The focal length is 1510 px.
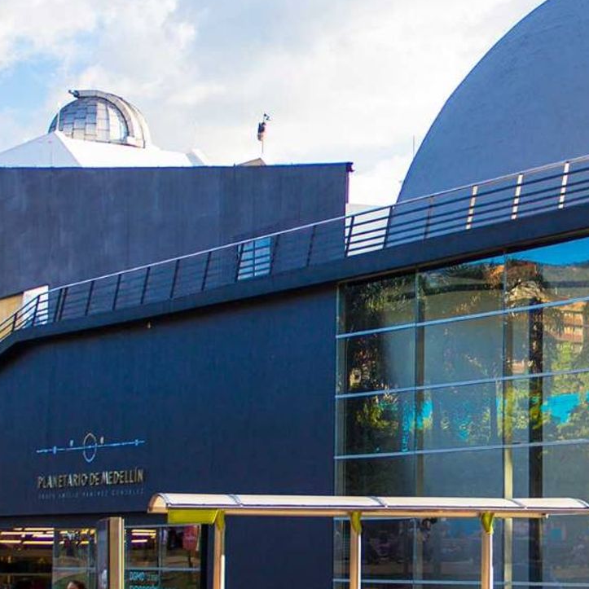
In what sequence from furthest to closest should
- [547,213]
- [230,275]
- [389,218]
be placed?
[230,275] > [389,218] > [547,213]

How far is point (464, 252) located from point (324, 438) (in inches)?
180

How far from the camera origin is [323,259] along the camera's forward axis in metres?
32.7

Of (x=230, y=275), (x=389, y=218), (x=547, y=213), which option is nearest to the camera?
(x=547, y=213)

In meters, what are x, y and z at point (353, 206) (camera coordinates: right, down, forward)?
(1.53, -2.30, 39.59)

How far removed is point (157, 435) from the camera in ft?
103

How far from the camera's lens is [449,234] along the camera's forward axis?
86.1ft

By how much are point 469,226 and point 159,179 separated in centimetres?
1587

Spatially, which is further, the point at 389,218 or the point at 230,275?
the point at 230,275

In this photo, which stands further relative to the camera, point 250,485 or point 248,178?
point 248,178

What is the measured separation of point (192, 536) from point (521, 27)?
1257 cm

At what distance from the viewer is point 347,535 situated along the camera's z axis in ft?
89.5

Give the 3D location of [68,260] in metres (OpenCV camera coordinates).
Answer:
(-6.51, -0.99, 43.49)

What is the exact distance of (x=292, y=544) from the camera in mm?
28124

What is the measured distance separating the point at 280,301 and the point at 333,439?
3134 millimetres

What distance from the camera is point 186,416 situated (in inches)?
1210

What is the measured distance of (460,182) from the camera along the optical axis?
2909 centimetres

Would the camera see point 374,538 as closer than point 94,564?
Yes

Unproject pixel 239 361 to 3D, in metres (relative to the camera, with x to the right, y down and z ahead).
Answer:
(-1.08, 1.32, 29.81)

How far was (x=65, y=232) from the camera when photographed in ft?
143

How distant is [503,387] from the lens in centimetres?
2504

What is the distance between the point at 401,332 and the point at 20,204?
21293mm

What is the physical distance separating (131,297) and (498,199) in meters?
13.0
